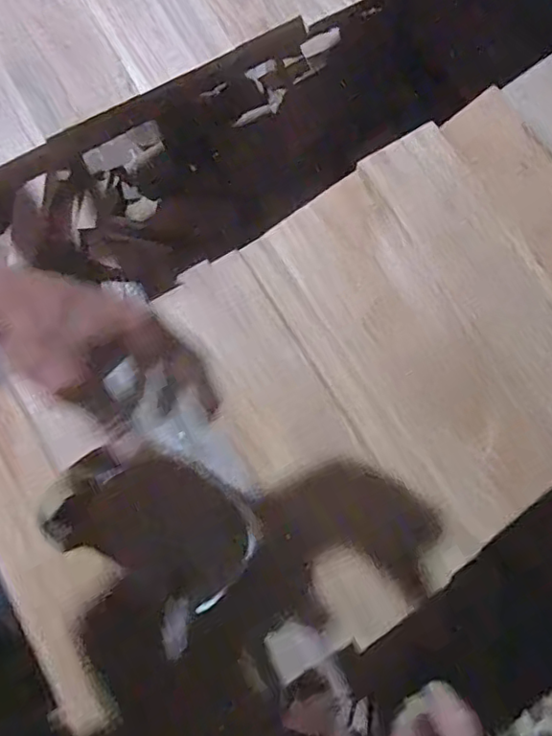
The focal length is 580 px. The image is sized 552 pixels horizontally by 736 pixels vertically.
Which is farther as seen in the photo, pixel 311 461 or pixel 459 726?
pixel 311 461

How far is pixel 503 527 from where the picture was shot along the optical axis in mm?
608

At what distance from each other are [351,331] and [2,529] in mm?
421

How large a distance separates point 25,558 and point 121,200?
84.7 cm

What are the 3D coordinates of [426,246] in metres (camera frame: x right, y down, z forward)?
(0.175, -0.140, 0.634)

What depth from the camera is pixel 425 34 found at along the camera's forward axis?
1.075 m

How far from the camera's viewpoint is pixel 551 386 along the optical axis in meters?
0.615

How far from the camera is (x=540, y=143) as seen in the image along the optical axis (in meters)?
0.643

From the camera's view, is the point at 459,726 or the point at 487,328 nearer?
the point at 459,726

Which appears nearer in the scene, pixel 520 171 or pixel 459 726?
pixel 459 726

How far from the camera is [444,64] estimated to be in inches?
43.00

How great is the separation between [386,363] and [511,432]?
0.152m

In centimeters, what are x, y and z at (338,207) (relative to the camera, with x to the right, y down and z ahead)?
(7.5, -18.5, 63.9)

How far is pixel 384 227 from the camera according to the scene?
2.093 ft

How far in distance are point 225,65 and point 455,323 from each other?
0.423m

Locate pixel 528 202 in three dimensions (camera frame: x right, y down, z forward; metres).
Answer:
(0.303, -0.198, 0.643)

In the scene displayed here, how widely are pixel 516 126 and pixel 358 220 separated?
9.01 inches

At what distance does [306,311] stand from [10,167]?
39.1 centimetres

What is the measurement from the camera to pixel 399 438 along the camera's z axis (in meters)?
0.633

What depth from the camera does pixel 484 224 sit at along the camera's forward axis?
0.630m

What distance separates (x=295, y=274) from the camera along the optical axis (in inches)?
25.26
